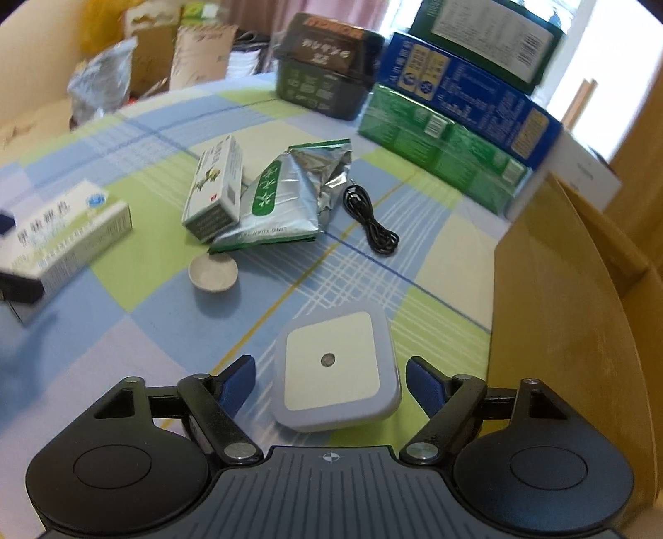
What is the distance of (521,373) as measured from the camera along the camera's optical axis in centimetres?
17.2

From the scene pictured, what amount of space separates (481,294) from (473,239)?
95 mm

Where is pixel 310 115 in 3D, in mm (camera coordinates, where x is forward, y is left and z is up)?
(463, 35, 286)

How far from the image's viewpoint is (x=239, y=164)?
0.262m

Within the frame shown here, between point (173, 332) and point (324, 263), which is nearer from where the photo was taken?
point (173, 332)

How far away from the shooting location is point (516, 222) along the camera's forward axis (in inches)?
12.19

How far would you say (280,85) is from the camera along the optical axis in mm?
464

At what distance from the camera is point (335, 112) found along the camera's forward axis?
0.473m

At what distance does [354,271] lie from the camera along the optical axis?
10.03 inches

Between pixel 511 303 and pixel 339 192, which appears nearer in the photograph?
pixel 511 303

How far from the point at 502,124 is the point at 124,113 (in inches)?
21.67

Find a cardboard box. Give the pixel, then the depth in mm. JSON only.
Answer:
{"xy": [580, 311], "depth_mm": 136}

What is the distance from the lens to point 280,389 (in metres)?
0.128

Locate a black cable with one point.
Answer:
(373, 220)

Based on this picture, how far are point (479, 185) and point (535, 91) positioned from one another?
0.174 metres

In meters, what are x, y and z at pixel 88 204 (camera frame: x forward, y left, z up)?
(0.180, 0.188, 0.064)

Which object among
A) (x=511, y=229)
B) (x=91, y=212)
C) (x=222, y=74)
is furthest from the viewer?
(x=222, y=74)

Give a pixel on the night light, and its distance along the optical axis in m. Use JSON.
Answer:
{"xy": [336, 367], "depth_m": 0.125}

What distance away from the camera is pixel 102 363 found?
0.141 metres

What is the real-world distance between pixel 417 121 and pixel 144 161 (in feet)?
1.205
